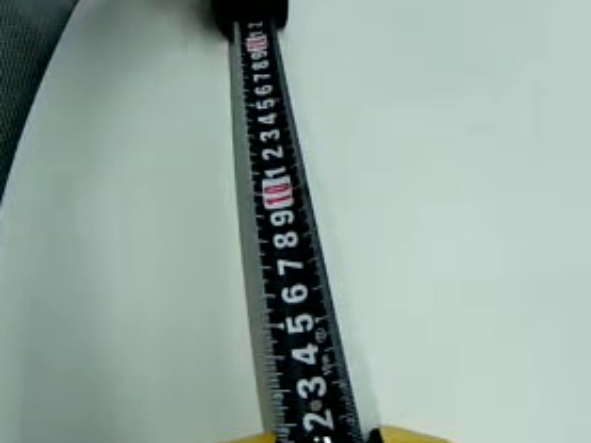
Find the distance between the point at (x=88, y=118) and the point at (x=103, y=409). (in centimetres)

Approximately 15.3 centimetres.

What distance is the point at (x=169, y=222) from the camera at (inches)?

Approximately 7.0 inches.

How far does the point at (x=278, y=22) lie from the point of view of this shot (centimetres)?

Approximately 23.4 centimetres.

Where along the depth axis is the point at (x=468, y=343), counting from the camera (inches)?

Approximately 5.4 inches.

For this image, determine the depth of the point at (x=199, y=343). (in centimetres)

Approximately 14.9 centimetres.

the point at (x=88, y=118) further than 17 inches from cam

No.

